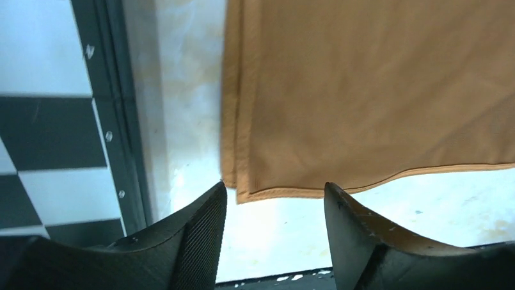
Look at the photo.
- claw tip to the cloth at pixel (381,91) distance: 93 mm
